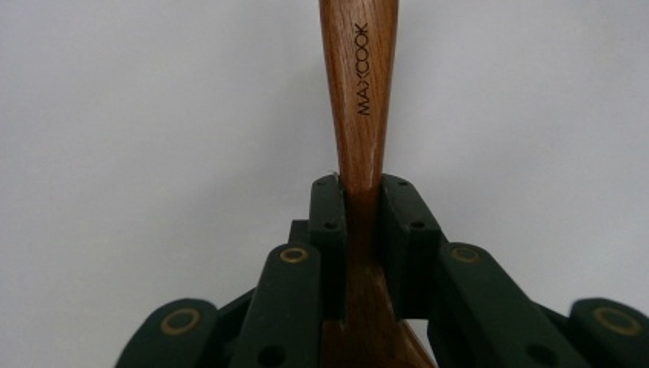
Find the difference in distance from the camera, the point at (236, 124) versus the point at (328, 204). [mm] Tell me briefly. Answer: 52 mm farther.
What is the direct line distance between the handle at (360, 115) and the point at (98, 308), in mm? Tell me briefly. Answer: About 124 mm.
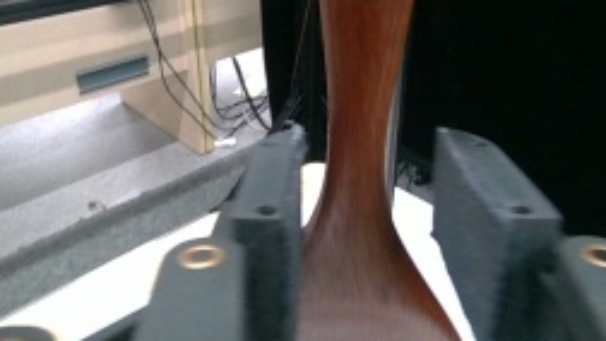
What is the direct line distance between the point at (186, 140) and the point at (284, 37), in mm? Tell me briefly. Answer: About 607 mm.
